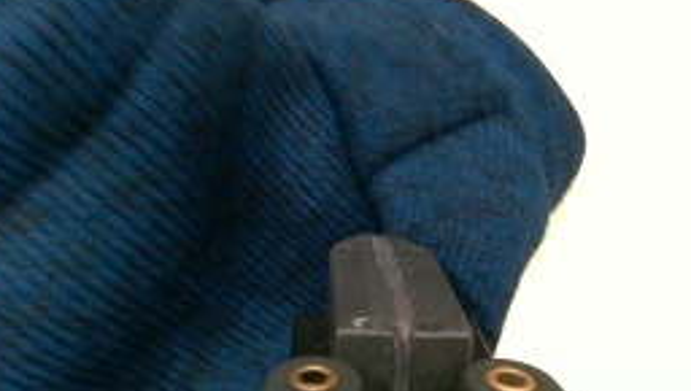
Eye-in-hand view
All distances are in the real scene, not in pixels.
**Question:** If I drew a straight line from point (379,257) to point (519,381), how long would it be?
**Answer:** roughly 3.9 cm

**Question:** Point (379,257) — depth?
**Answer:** roughly 10.7 cm

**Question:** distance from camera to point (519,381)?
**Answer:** roughly 7.4 cm

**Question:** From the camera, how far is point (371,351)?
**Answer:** roughly 7.9 cm

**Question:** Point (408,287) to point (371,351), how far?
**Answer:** roughly 1.6 cm

